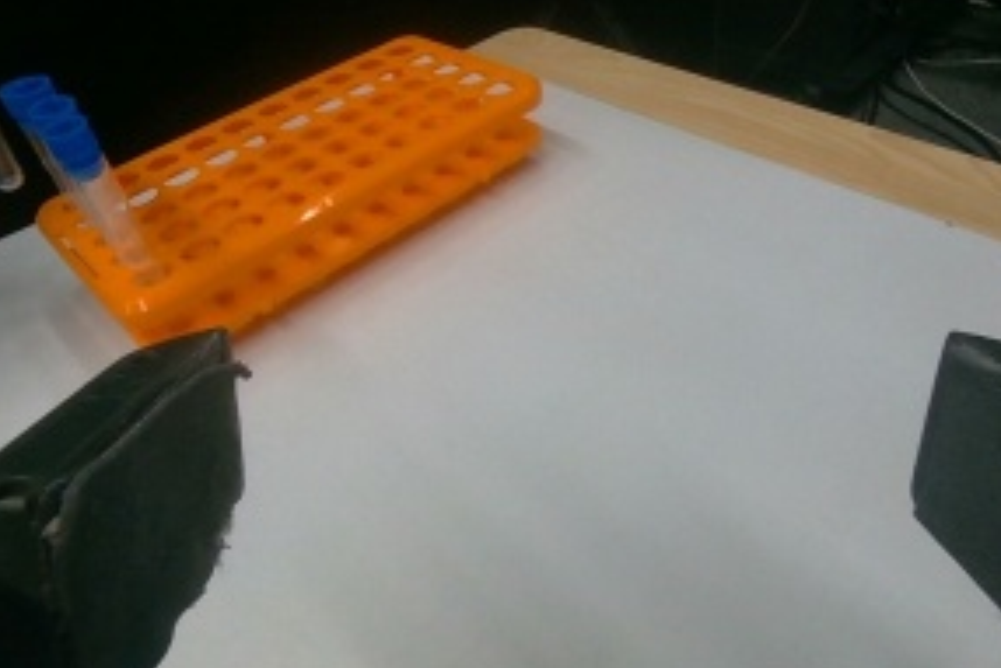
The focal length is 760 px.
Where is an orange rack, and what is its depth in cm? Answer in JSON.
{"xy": [292, 187], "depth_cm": 36.0}
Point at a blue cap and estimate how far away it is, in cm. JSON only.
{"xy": [22, 89], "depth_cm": 29.5}
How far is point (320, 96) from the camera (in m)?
0.428
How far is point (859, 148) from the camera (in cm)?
44.5
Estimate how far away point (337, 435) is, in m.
0.306
